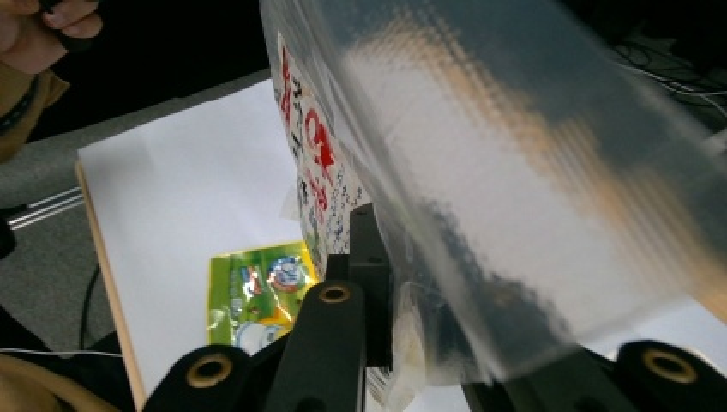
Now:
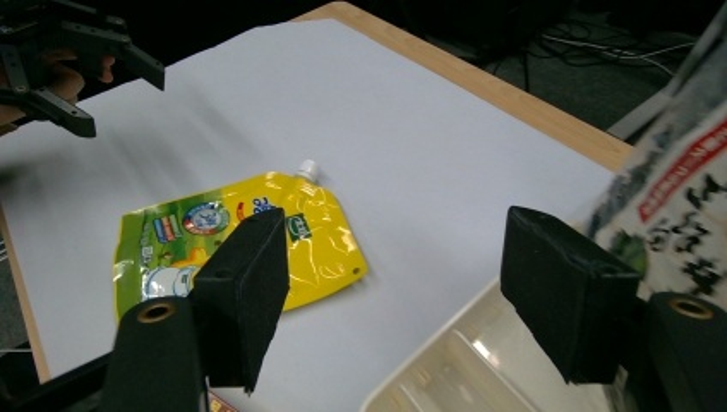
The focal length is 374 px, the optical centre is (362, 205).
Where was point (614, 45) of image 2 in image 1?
[674, 78]
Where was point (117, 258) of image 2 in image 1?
[209, 305]
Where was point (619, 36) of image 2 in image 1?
[681, 68]
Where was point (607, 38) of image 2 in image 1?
[667, 69]
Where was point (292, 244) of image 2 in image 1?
hidden
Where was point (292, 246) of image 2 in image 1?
hidden
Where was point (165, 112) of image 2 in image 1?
[245, 142]
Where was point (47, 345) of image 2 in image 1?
[145, 375]
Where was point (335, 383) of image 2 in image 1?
out of view
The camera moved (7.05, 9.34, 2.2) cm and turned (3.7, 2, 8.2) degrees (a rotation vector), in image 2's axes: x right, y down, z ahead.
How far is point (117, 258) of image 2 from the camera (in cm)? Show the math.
In image 1: (209, 305)
Lens distortion: small
With the camera's turn undone = (209, 305) rotated by (-3.7, -2, -8.2) degrees = (208, 356)
Shift in y = 356 - 258 = 98 px
Pixels from centre = 356 - 205 = 151 px
Depth = (focal length × move down - pixels from centre × move ahead) / shift = (374 × 9.34 - 151 × 2.2) / 98 = (3493.16 - 332.2) / 98 = 3160.96 / 98 = 32.3 cm
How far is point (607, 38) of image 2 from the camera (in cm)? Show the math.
In image 1: (667, 69)
Lens distortion: small
With the camera's turn undone = (667, 69) rotated by (-3.7, -2, -8.2) degrees = (620, 60)
Shift in y = 60 - 38 = 22 px
Pixels from centre = 60 - 205 = -145 px
Depth = (focal length × move down - pixels from centre × move ahead) / shift = (374 × 9.34 - (-145) × 2.2) / 22 = (3493.16 - (-319)) / 22 = 3812.16 / 22 = 173.3 cm
